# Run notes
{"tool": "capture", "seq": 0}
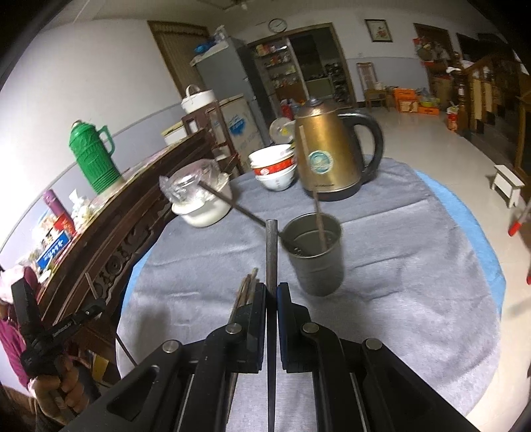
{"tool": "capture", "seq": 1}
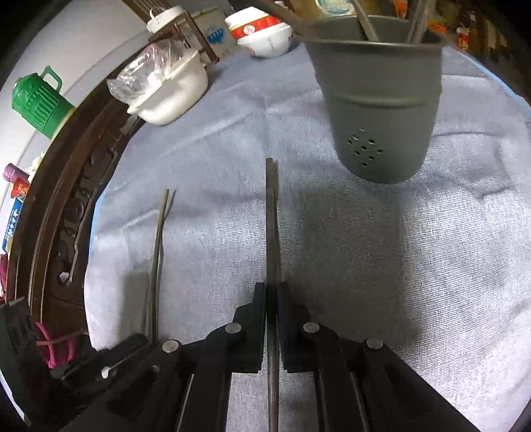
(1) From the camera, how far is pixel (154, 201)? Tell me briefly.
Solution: Approximately 9.1 inches.
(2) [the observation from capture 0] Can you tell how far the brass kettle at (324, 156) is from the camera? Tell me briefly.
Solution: That's 15.2 inches.
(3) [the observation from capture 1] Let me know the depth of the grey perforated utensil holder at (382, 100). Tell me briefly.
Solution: The grey perforated utensil holder at (382, 100) sits about 2.6 inches away.
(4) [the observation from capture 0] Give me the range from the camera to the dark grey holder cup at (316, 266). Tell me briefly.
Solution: 9.6 inches from the camera.
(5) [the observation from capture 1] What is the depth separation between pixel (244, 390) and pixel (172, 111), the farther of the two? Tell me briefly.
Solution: Just about 7.2 inches.
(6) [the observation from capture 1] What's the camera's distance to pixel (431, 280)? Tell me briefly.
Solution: The depth is 3.6 inches.
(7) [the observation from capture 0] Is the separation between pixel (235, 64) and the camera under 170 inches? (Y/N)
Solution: Y
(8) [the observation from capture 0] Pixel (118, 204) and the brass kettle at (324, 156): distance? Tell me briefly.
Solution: Looks like 23.0 inches.
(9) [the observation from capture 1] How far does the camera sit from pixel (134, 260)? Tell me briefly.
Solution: Close to 8.2 inches.
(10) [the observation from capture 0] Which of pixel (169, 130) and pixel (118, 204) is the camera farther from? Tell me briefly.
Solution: I think pixel (169, 130).
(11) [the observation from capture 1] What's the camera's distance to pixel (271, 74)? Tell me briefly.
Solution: About 9.6 inches.
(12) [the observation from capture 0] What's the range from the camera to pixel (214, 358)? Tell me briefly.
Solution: 2.4 inches or so.
